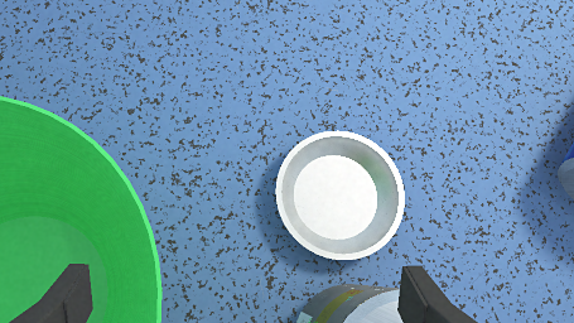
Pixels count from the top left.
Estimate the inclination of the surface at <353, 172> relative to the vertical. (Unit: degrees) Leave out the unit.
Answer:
90
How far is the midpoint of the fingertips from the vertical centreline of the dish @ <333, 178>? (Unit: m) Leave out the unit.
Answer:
0.087
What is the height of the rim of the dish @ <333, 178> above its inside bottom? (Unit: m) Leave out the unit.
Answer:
0.014
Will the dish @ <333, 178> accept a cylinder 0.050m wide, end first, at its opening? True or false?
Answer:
true
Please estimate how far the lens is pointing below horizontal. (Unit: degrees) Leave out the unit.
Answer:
75
